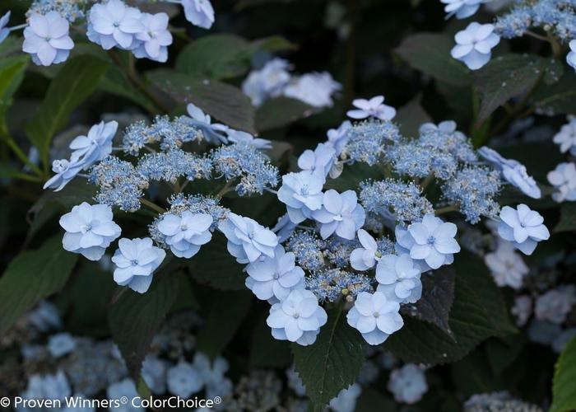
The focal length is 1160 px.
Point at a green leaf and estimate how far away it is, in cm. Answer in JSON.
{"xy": [64, 99], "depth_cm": 81.5}
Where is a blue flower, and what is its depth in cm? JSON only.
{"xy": [89, 230], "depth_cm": 63.9}
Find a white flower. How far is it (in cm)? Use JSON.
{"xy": [297, 318], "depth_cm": 63.1}
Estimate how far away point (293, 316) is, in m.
0.632
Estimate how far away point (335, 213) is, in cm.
65.1
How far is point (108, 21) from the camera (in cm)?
70.4
